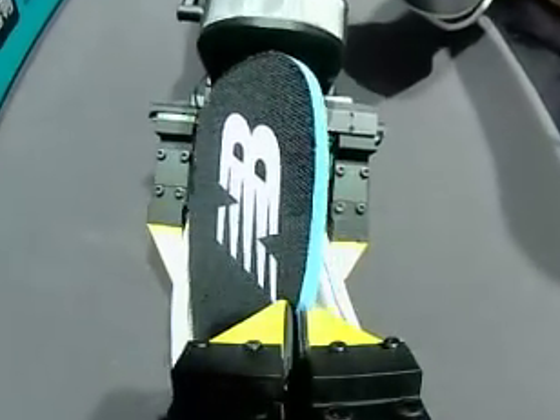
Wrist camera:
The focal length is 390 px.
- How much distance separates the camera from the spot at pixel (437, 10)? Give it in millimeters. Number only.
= 292
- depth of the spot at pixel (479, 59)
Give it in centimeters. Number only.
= 41.6
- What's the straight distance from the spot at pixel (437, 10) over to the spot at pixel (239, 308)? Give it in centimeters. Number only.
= 30.8
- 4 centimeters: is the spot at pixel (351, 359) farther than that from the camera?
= yep
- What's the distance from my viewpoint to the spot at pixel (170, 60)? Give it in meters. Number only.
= 0.338
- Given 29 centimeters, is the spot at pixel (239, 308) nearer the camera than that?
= yep
